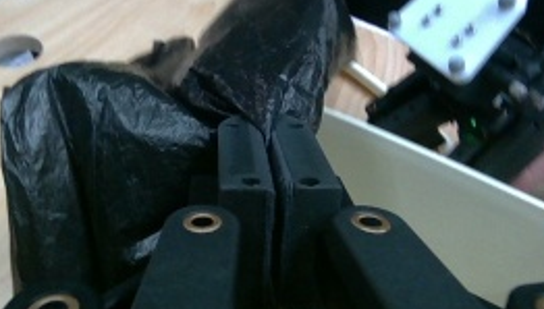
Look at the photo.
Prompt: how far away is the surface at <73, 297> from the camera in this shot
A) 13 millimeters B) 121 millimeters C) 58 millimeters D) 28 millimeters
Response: C

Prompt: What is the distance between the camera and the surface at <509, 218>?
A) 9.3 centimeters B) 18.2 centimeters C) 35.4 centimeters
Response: B

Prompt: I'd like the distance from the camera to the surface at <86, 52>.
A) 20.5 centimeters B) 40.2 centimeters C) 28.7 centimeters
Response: B

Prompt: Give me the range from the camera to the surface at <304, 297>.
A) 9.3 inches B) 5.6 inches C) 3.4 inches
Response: C

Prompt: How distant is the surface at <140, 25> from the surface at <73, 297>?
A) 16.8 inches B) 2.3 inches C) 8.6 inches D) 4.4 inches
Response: A

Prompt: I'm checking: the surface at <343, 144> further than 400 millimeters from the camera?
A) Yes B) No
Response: B

